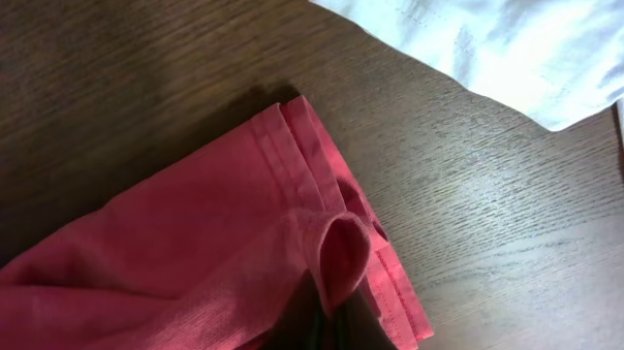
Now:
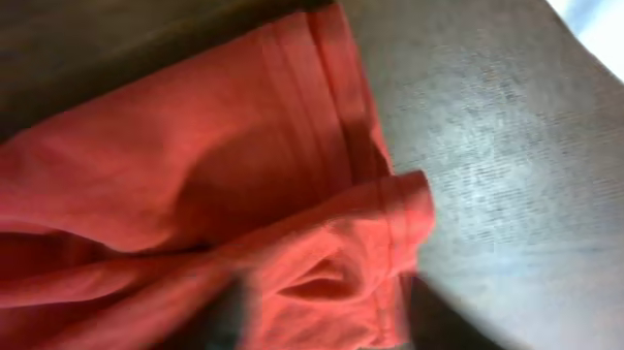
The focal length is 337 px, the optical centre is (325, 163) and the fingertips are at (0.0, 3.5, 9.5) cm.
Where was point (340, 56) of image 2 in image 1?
[305, 127]
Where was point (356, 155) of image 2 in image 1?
[328, 193]
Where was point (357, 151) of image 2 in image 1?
[328, 190]
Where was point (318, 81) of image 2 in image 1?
[292, 146]
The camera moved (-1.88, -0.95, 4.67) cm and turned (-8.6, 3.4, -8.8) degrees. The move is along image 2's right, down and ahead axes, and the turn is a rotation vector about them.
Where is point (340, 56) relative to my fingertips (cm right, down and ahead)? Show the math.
Match in image 1: (305, 127)
Lens distortion: small
With the camera's turn undone = (305, 127) rotated by (8.6, -3.4, 8.8) degrees = (294, 70)
Parallax in x = 294 - 340 = -46 px
Pixels from centre = 294 - 325 = -31 px
Depth = (focal length · move right - pixels from centre · move ahead) / parallax = (337 · (-1.88) - (-31) · 4.67) / (-46) = (-633.56 - (-144.77)) / (-46) = -488.79 / (-46) = 10.6 cm
Right of the camera = (x - centre x) · depth / focal length = (340 - 325) · 10.6 / 337 = 0.5 cm
Down from the camera = (y - centre y) · depth / focal length = (56 - 163) · 10.6 / 337 = -3.4 cm
Offset = (right, down, depth) - fingertips = (0.5, -3.4, 10.6) - (0.0, 3.5, 9.5) = (0.5, -6.9, 1.1) cm
Is that point where the fingertips would close? no
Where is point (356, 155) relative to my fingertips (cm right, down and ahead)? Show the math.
Match in image 1: (328, 193)
Lens distortion: small
With the camera's turn undone = (328, 193) rotated by (8.6, -3.4, 8.8) degrees = (307, 141)
Parallax in x = 307 - 356 = -49 px
Pixels from centre = 307 - 325 = -18 px
Depth = (focal length · move right - pixels from centre · move ahead) / parallax = (337 · (-1.88) - (-18) · 4.67) / (-49) = (-633.56 - (-84.06)) / (-49) = -549.5 / (-49) = 11.2 cm
Right of the camera = (x - centre x) · depth / focal length = (356 - 325) · 11.2 / 337 = 1.0 cm
Down from the camera = (y - centre y) · depth / focal length = (155 - 163) · 11.2 / 337 = -0.3 cm
Offset = (right, down, depth) - fingertips = (1.0, -0.3, 11.2) - (0.0, 3.5, 9.5) = (1.0, -3.8, 1.7) cm
Is that point where the fingertips would close? no
